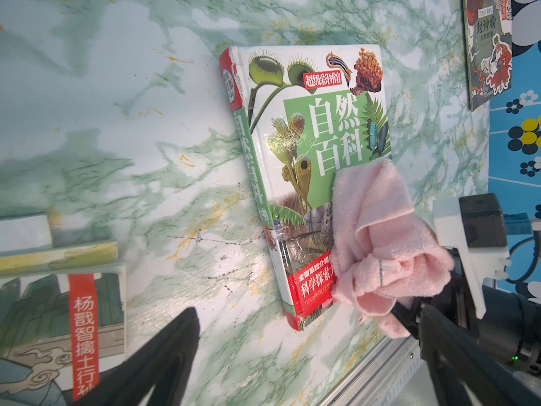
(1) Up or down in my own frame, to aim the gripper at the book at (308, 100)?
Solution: Up
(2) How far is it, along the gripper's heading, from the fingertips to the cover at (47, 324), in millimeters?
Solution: Around 22 mm
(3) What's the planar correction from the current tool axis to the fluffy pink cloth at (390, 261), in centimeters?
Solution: 7.5 cm to the right, then 5.4 cm down
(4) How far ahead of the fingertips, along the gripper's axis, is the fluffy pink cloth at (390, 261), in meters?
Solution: Around 0.090 m
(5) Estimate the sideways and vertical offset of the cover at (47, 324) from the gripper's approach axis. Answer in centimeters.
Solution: 14.8 cm to the left, then 3.5 cm down
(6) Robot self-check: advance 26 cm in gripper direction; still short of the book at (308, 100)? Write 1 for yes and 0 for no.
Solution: 0
